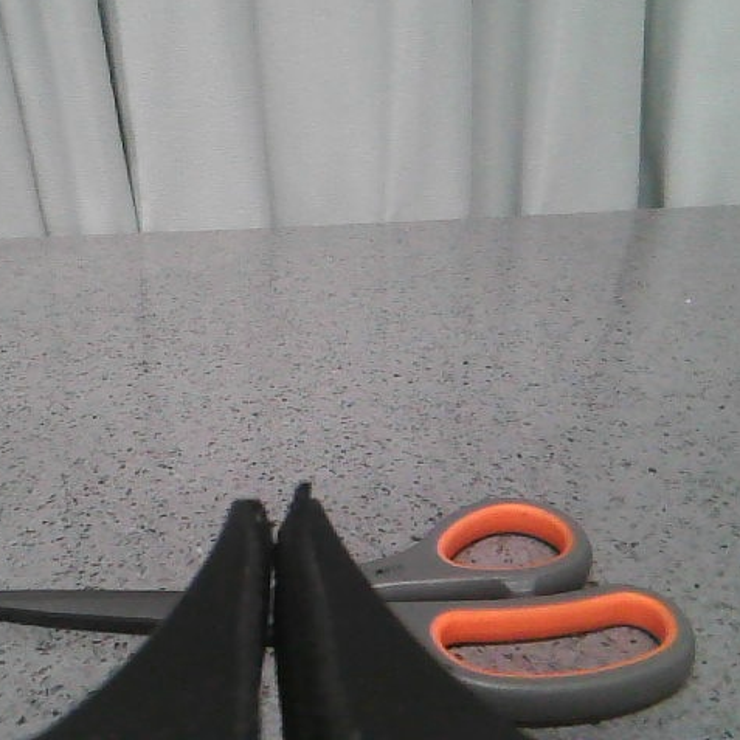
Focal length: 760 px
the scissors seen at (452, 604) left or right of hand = right
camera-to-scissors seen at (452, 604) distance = 21.0 centimeters
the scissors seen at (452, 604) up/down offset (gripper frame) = 7.0 centimeters down
